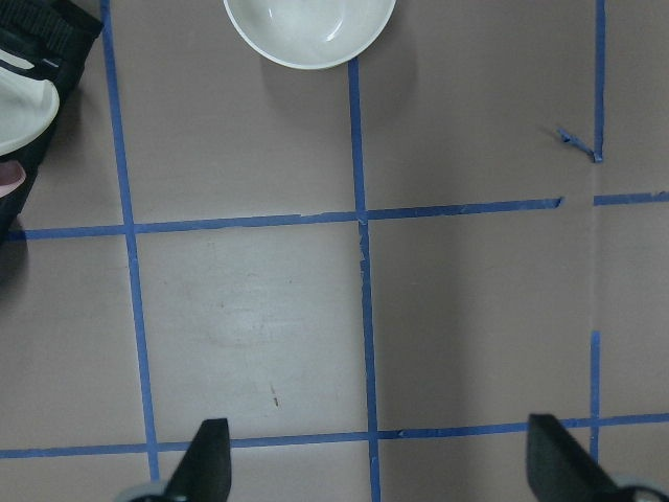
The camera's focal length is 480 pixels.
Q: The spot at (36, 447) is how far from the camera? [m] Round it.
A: 0.53 metres
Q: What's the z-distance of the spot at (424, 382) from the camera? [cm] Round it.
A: 52 centimetres
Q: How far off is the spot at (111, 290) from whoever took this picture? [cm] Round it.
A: 51 centimetres
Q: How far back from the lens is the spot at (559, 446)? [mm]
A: 124 millimetres
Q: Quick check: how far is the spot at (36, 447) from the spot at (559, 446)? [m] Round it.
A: 0.58 metres
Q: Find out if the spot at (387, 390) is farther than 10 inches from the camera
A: Yes
